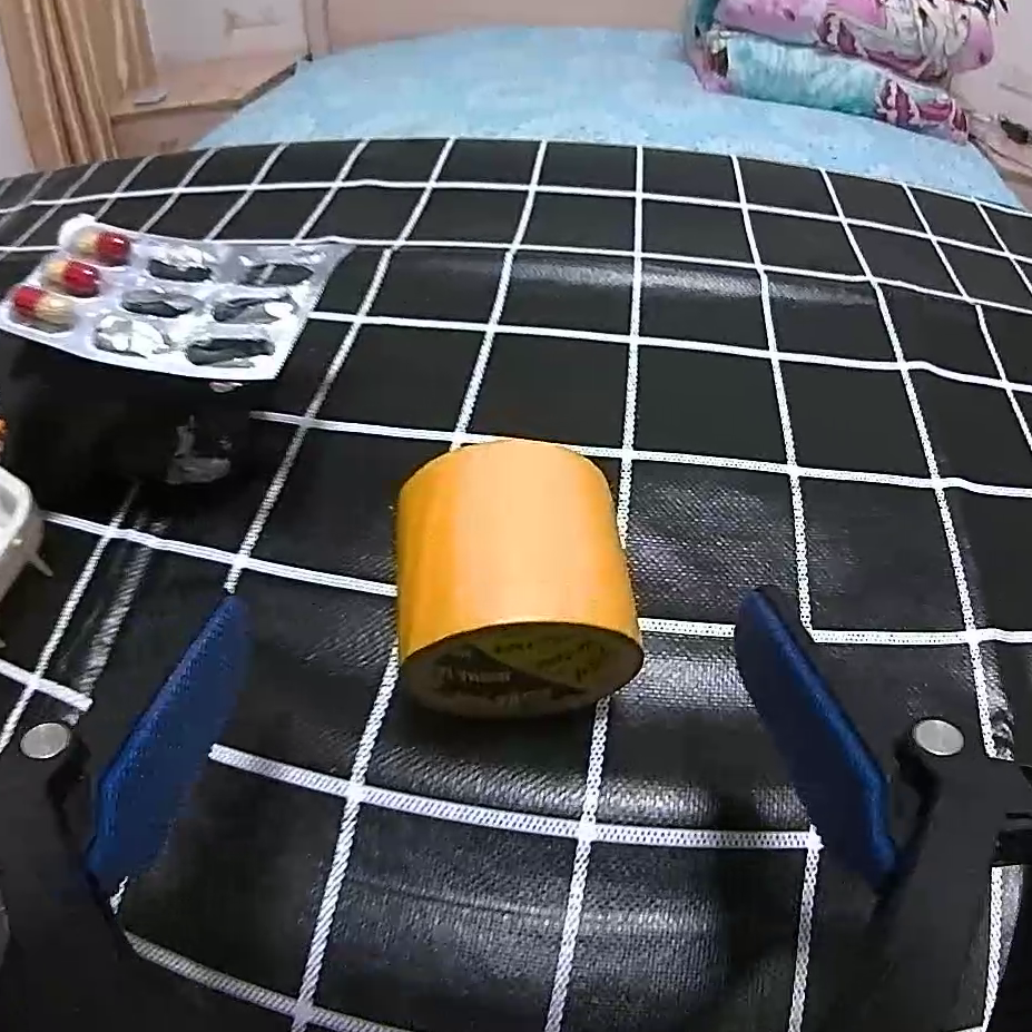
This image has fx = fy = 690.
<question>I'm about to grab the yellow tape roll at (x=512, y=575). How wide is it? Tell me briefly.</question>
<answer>It's about 43 mm across.</answer>
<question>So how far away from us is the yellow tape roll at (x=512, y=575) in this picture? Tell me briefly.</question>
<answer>Around 113 mm.</answer>
